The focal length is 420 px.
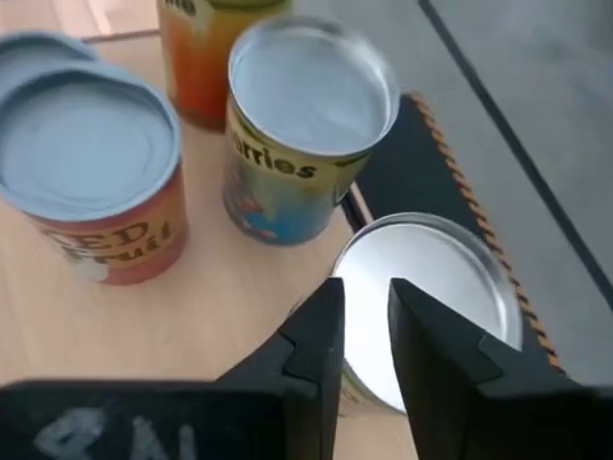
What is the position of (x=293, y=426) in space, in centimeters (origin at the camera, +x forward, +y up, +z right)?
(3.4, -1.6, -0.1)

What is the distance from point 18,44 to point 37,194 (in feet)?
0.416

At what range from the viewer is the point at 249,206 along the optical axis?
202mm

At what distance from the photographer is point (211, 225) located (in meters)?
0.230

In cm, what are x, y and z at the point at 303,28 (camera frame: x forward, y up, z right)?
(17.3, 8.5, -0.1)

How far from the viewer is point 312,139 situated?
0.496ft

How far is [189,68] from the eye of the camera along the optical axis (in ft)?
0.690

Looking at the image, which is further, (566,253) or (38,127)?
(566,253)

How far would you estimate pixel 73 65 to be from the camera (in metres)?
0.157

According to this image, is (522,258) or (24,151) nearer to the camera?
(24,151)

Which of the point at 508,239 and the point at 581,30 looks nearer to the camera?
the point at 508,239

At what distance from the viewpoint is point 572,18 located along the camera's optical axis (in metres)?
2.249

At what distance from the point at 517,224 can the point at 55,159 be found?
5.691 ft

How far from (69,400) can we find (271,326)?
0.186 m

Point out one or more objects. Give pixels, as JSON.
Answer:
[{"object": "silver-topped can", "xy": [438, 266]}]

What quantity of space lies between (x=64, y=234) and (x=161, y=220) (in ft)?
0.109

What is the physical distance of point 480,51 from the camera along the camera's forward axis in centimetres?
196.4

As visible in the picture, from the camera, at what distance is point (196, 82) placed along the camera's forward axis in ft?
0.709
